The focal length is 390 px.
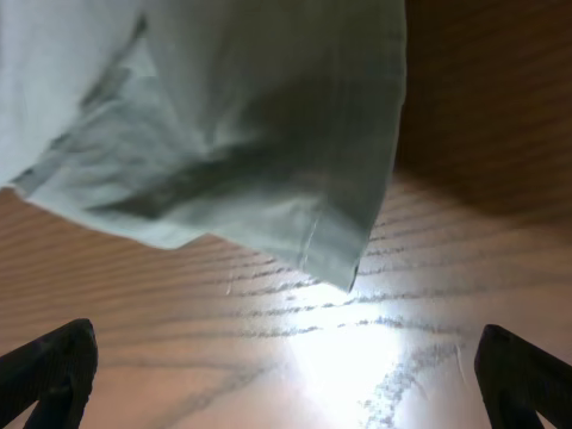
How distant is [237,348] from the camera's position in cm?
17.3

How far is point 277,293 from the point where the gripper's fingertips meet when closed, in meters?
0.068

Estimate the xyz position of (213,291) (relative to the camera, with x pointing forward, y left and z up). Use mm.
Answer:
(170, 32, -34)

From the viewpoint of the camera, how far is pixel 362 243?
14.7cm

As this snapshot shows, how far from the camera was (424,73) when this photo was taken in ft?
0.430

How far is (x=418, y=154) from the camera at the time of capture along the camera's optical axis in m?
0.137

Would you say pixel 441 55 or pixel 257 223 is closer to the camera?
pixel 441 55

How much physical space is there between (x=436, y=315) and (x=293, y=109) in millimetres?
95

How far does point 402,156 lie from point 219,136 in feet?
0.228

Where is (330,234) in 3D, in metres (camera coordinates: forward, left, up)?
(0.148, -0.017, -0.007)

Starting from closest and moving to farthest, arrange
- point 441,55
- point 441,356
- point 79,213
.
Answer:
1. point 441,55
2. point 441,356
3. point 79,213

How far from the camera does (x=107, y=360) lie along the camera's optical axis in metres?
0.193

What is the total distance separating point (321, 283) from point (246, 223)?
0.039 metres

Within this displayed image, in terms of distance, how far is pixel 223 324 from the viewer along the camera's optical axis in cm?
17.2

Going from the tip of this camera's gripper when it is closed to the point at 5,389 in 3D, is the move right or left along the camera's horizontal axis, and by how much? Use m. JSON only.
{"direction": "left", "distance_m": 0.048}

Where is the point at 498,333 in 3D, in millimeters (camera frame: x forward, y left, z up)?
(88, -49, -27)

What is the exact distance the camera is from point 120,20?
0.145 metres

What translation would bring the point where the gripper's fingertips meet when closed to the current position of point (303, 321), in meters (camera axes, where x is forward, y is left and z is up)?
(0.067, -0.007, -0.010)

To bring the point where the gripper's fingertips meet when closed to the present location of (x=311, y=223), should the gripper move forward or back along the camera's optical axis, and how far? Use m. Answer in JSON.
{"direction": "forward", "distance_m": 0.053}

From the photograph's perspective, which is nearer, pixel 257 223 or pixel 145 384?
pixel 257 223

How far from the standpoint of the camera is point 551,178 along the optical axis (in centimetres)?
12.8

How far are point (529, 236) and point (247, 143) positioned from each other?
0.107 metres

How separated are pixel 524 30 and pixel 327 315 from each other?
12.2 centimetres

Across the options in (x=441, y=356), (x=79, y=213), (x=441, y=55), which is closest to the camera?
(x=441, y=55)

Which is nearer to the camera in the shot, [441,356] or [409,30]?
[409,30]

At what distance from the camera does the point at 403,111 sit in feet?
0.444

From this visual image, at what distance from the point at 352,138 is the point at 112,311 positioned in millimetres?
138
